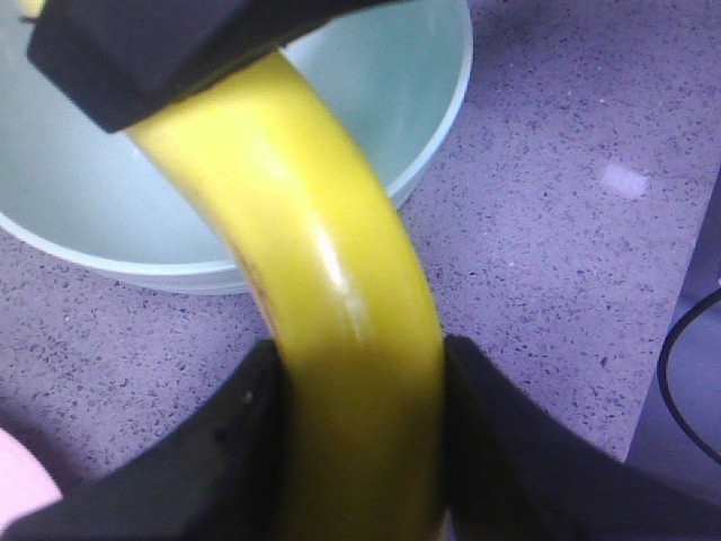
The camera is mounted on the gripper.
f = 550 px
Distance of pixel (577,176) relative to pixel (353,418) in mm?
249 mm.

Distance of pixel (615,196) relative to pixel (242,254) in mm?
254 mm.

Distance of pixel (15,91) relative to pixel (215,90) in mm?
191 mm.

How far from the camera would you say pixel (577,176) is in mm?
301 mm.

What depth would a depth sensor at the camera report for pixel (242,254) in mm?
97 mm.

